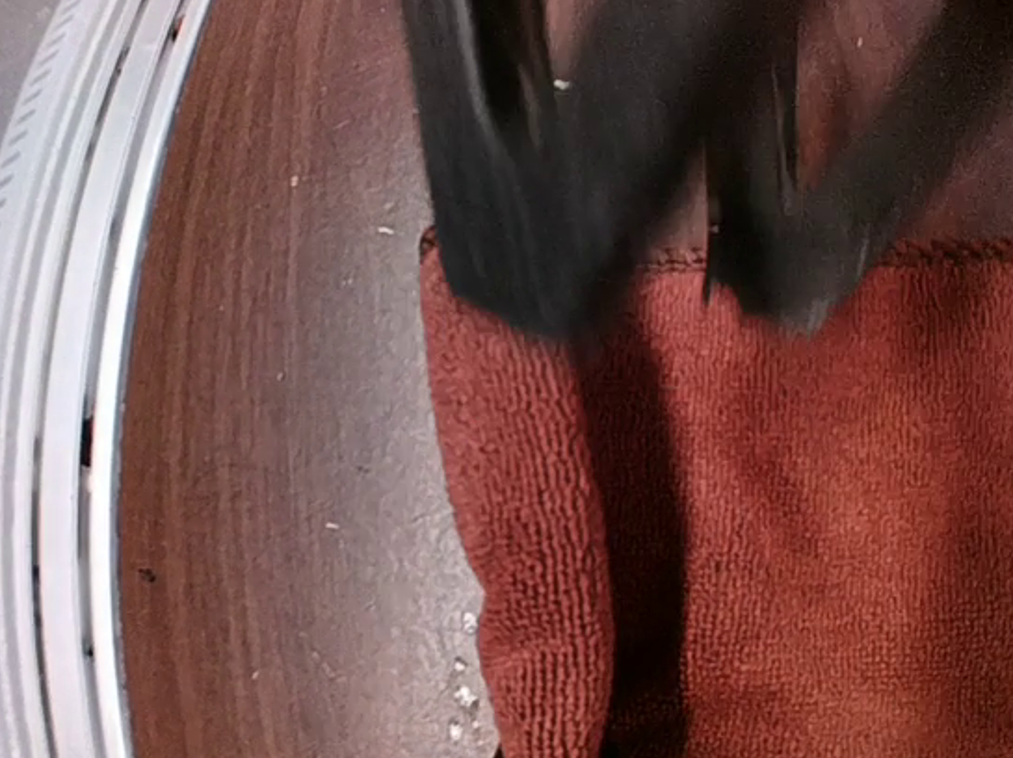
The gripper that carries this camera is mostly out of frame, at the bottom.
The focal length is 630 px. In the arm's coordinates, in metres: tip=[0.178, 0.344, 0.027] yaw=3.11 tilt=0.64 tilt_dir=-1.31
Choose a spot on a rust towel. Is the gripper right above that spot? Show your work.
Rust towel: pixel (822, 569)
Going straight down, the gripper lands at: (578, 720)
Gap right in the image ~ 0.043 m
Gap up in the image ~ 0.028 m
Image right, in the arm's axes = (cos(yaw), sin(yaw)) = (cos(3.11), sin(3.11)) = (-1.000, 0.032)
Image up, in the arm's axes = (-sin(yaw), cos(yaw)) = (-0.032, -1.000)
Move = gap right * image right + gap up * image up = 0.043 * (-1.000, 0.032) + 0.028 * (-0.032, -1.000) = (-0.044, -0.027) m
New position = tip + move = (0.178, 0.344) + (-0.044, -0.027) = (0.134, 0.317) m
Length of the move = sqrt((-0.044)**2 + (-0.027)**2) = 0.052 m
Lined up (within 0.02 m)? 0.052 >= 0.02, so no
